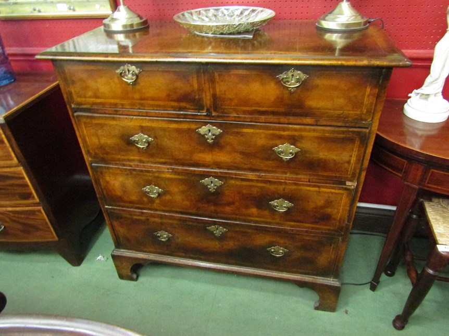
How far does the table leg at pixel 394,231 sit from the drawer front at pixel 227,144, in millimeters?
712 millimeters.
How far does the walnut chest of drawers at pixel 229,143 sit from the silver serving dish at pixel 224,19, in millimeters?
462 millimeters.
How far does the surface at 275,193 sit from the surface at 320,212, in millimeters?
161 millimeters.
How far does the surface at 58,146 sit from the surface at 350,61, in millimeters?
1234 millimeters.
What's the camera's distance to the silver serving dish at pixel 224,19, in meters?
1.521 meters.
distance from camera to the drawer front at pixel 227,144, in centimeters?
138.1 centimeters.
